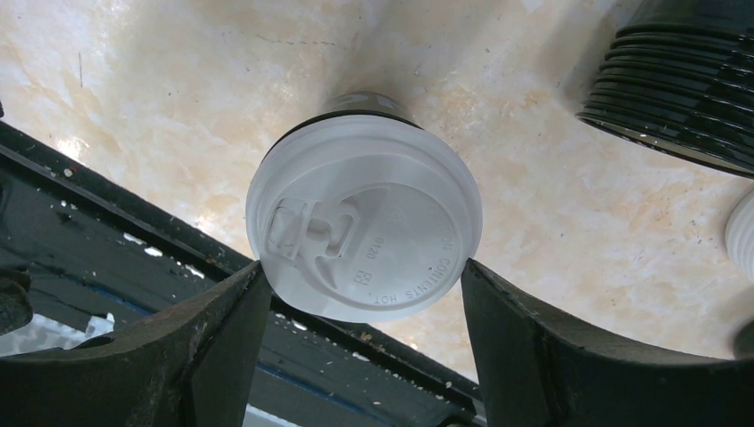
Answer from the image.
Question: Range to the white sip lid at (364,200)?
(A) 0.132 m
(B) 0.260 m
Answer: A

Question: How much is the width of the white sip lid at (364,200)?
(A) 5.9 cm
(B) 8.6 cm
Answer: B

